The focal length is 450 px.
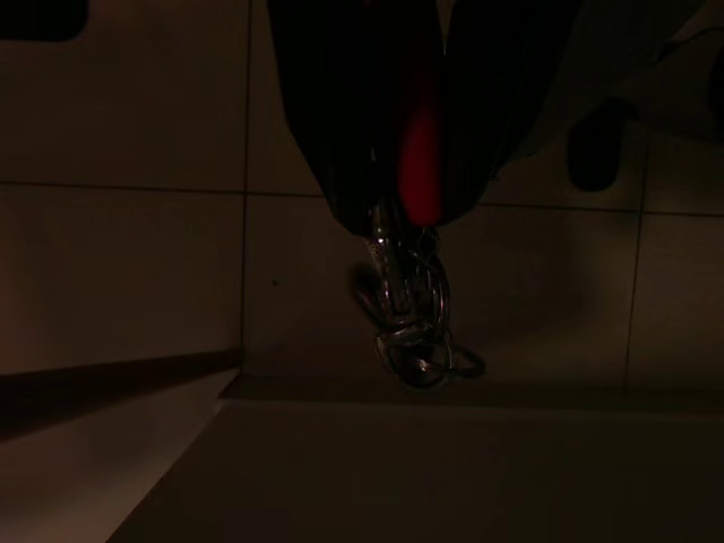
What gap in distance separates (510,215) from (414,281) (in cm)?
58.2

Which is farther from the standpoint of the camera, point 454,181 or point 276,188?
point 276,188

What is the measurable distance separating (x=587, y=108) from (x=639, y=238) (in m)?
0.678

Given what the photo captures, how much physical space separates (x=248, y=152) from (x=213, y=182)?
6.6 centimetres

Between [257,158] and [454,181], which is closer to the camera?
[454,181]

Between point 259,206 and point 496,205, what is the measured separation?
335 mm

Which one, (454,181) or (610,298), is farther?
(610,298)

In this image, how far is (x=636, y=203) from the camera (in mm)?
635

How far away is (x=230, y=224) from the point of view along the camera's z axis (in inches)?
25.18

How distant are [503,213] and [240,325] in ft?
1.354

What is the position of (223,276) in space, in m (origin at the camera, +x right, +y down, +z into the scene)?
(-0.201, -0.004, 0.648)

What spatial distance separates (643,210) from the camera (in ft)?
2.084

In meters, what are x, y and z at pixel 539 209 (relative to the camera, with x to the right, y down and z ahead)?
(0.251, -0.099, 0.637)

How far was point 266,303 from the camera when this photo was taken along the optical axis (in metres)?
0.651

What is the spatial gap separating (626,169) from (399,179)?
0.671 m

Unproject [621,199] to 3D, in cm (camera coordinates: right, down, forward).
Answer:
(37.0, -11.4, 63.5)

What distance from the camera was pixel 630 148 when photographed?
0.624m

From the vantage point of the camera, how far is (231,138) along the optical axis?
625 millimetres

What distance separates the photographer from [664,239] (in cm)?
63.5

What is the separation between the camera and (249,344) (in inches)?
25.88

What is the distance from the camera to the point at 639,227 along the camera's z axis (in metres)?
0.639
